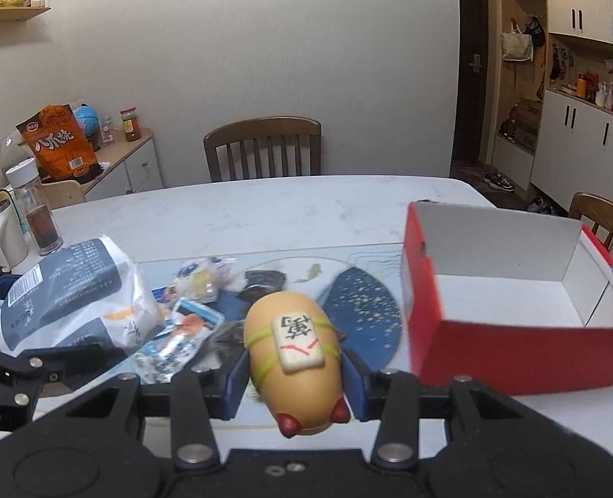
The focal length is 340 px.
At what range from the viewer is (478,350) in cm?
24.8

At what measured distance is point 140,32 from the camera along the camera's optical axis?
101.9 cm

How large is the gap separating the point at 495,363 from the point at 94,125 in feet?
4.881

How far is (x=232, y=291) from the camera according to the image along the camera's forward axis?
44.7cm

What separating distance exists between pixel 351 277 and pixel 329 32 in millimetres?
1084

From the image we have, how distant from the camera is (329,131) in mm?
1331

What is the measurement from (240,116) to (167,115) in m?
0.307

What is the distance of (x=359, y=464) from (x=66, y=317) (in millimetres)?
182

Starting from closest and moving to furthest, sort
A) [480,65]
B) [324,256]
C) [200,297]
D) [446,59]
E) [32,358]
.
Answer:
[32,358] → [200,297] → [324,256] → [446,59] → [480,65]

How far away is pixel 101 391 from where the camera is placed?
7.2cm

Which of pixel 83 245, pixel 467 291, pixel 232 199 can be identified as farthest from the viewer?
pixel 232 199

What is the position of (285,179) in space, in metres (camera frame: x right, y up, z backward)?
(-0.047, 0.160, -0.770)

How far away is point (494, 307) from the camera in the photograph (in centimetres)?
39.5

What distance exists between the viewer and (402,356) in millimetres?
344

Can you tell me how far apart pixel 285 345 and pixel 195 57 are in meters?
1.330

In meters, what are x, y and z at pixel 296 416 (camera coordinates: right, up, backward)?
(-0.004, -0.065, -0.121)

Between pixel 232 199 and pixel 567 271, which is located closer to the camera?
pixel 567 271

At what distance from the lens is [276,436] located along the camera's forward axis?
271mm

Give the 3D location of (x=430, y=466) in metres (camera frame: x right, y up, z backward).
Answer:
(0.022, -0.038, -0.048)

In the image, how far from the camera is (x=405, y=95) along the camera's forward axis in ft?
4.126

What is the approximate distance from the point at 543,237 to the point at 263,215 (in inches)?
18.71

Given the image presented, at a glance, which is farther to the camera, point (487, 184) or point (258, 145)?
point (487, 184)

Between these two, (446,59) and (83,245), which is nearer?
(83,245)
